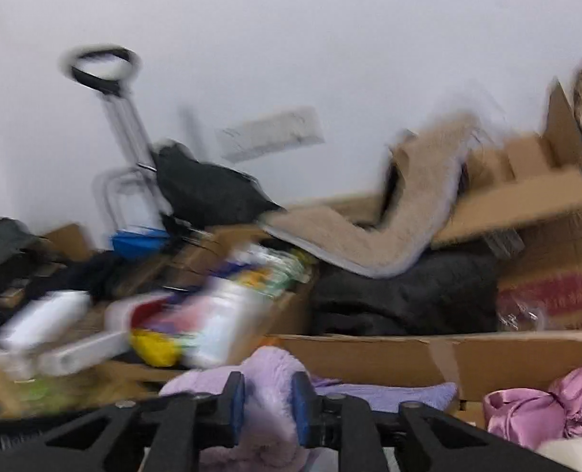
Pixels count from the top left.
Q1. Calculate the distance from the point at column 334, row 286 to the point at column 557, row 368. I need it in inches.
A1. 9.1 inches.

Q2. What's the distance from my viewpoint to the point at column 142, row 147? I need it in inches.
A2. 27.3 inches.

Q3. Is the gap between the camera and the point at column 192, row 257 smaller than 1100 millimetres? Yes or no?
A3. Yes.

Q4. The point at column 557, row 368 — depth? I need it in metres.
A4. 0.196 metres.

